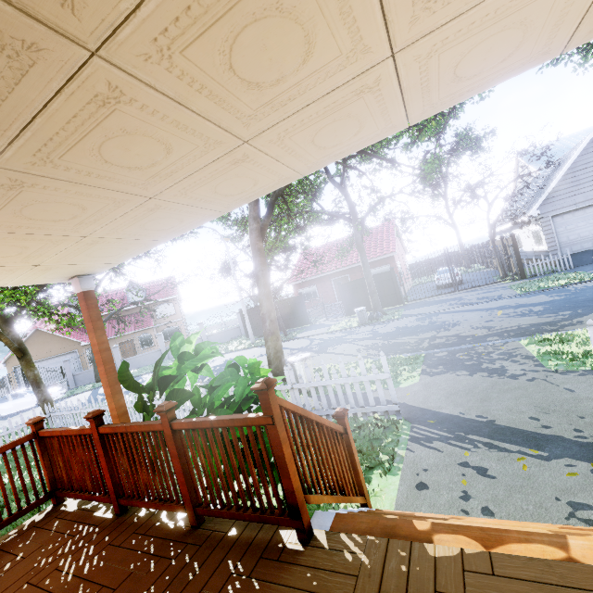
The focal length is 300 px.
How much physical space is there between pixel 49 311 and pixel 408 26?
13.5 metres

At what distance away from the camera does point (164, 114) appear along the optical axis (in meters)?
1.56

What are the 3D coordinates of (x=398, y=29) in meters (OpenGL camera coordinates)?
(0.49, 1.29, -1.43)

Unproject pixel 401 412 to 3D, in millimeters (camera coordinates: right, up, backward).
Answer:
(1918, -2120, -5406)

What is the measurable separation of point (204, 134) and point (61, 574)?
3.60 m

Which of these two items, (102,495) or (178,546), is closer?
(178,546)

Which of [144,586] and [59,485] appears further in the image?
[59,485]

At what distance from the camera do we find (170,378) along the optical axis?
3.07m

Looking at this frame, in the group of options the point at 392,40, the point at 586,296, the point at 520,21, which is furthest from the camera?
the point at 586,296

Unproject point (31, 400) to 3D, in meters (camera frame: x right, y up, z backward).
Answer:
(-17.57, -6.90, -19.62)

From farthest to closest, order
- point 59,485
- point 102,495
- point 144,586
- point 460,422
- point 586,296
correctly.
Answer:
point 586,296, point 460,422, point 59,485, point 102,495, point 144,586

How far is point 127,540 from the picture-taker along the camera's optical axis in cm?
262

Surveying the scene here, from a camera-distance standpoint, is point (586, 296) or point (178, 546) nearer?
point (178, 546)

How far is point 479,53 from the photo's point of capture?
1.77m

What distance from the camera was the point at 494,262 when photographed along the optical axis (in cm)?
2464

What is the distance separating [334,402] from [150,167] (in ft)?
16.4

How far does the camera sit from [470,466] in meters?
3.51

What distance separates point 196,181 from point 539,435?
493cm

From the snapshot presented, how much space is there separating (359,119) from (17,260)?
3582 millimetres

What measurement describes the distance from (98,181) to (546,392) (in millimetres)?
6470

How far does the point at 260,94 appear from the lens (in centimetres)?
161

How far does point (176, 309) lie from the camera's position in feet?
122

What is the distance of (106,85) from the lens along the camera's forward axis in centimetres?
129
